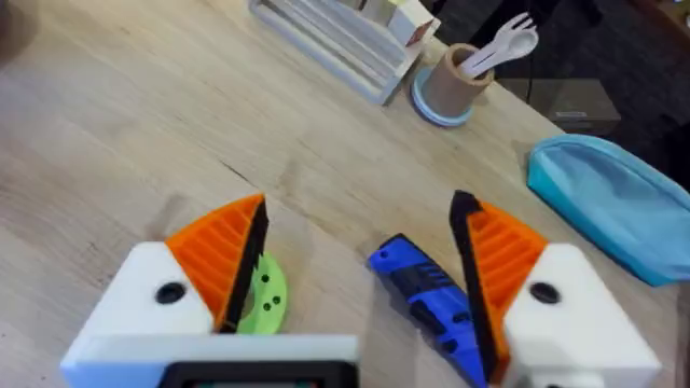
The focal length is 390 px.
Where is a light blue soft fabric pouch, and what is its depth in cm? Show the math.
Location: (615, 197)
Edge pixels: (592, 240), (645, 164)
Size in the image = √((645 − 592)² + (240 − 164)²) = 93 px
Real size ≈ 10.5 cm
Distance from the camera = focal length × real size / size in the image = 390 × 10.5 / 93 = 44.0 cm
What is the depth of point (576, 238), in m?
0.462
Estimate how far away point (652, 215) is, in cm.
42.0
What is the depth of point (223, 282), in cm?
12.7
